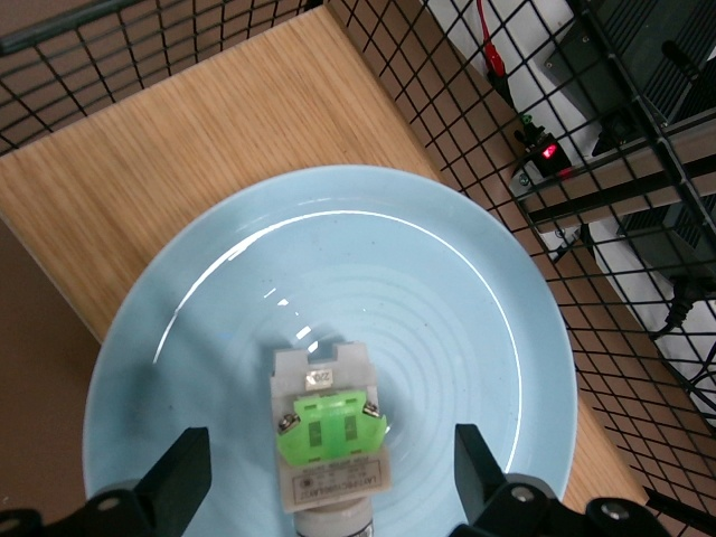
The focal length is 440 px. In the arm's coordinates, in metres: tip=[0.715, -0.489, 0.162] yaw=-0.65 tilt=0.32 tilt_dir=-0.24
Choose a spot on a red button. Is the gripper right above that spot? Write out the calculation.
Red button: at (327, 441)
Where the gripper would land: (334, 437)
Gap right in the image ≈ -0.008 m
Gap up in the image ≈ 0.007 m
Image right, in the arm's axes = (cos(yaw), sin(yaw)) = (cos(-0.65), sin(-0.65)) = (0.796, -0.605)
Image up, in the arm's axes = (-sin(yaw), cos(yaw)) = (0.605, 0.796)
Move = gap right * image right + gap up * image up = -0.008 * (0.796, -0.605) + 0.007 * (0.605, 0.796) = (-0.002, 0.010) m
Goal = tip + move = (0.715, -0.489) + (-0.002, 0.010) = (0.713, -0.479) m
Length of the move = sqrt((-0.002)^2 + 0.010^2) = 0.010 m
Lined up (within 0.02 m)? 0.010 < 0.02, so yes
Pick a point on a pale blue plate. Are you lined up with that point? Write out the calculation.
Pale blue plate: at (481, 335)
Where the gripper would land: (334, 437)
Gap right in the image ≈ 0.070 m
Gap up in the image ≈ 0.034 m
Image right, in the arm's axes = (cos(yaw), sin(yaw)) = (cos(-0.65), sin(-0.65)) = (0.796, -0.605)
Image up, in the arm's axes = (-sin(yaw), cos(yaw)) = (0.605, 0.796)
Move = gap right * image right + gap up * image up = 0.070 * (0.796, -0.605) + 0.034 * (0.605, 0.796) = (0.076, -0.015) m
Goal = tip + move = (0.715, -0.489) + (0.076, -0.015) = (0.791, -0.504) m
Length of the move = sqrt(0.076^2 + (-0.015)^2) = 0.077 m
Lined up (within 0.02 m)? 0.077 >= 0.02, so no
